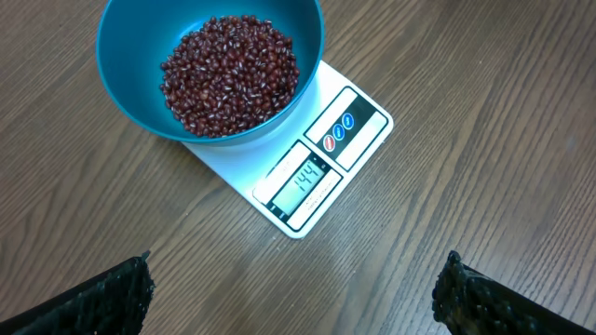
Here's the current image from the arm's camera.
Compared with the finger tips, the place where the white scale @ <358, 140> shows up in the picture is higher.
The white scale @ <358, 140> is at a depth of 29 centimetres.
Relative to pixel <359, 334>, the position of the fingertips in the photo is higher.
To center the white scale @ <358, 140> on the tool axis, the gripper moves 6 centimetres right and 3 centimetres down.
